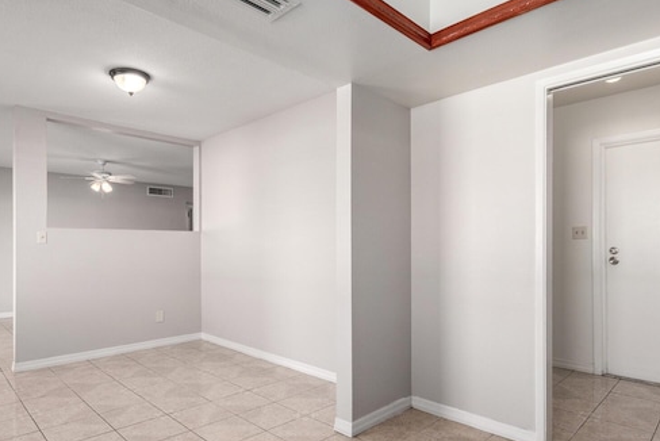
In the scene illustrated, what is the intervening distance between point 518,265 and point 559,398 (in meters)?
1.41

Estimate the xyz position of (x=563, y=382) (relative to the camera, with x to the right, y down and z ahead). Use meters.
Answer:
(2.00, 1.40, 3.64)

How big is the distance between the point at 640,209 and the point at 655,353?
123 cm

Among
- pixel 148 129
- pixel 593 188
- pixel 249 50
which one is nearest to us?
pixel 249 50

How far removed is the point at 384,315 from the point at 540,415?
42.2 inches

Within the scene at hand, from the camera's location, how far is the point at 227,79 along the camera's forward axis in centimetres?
332

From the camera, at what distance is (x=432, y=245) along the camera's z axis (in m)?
3.05

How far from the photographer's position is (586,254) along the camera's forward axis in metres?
3.95

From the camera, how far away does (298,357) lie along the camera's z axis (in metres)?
3.91

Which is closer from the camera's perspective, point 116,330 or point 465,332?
point 465,332

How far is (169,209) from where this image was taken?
28.9ft

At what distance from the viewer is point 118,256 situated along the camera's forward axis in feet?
14.7

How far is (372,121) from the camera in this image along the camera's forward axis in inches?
114

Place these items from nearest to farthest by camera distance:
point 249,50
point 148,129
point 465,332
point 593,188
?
point 249,50
point 465,332
point 593,188
point 148,129

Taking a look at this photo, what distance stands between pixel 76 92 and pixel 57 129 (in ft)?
4.85

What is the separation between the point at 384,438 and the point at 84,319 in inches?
132

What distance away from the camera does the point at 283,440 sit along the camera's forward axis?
8.25 ft

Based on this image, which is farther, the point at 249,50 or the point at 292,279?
the point at 292,279

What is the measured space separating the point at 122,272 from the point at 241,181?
168cm

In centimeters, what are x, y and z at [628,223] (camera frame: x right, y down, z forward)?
(260, 4, 378)

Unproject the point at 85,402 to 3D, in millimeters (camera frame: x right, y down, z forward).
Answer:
(-1885, 1403, 3030)

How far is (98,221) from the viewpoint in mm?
7707

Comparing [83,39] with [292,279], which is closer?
[83,39]
